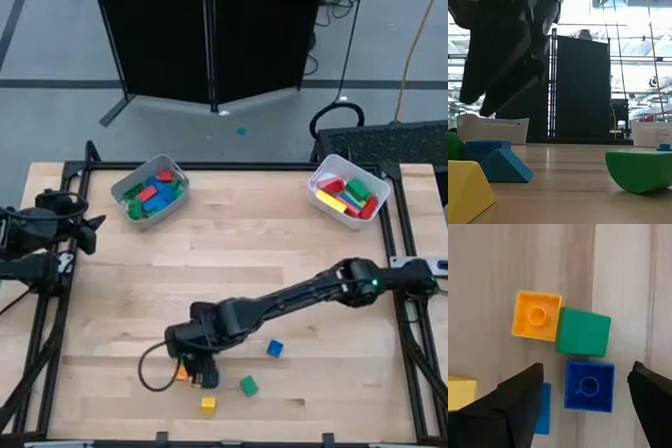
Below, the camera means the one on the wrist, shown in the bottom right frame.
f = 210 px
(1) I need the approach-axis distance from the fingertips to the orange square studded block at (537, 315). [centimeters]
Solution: 4.1
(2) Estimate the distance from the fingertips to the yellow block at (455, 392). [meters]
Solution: 0.112
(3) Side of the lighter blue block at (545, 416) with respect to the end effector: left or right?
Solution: left
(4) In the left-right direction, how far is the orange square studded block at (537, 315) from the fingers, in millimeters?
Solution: 32 to the left
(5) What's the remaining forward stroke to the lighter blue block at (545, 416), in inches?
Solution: 1.0
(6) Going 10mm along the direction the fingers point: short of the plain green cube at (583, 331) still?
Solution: yes
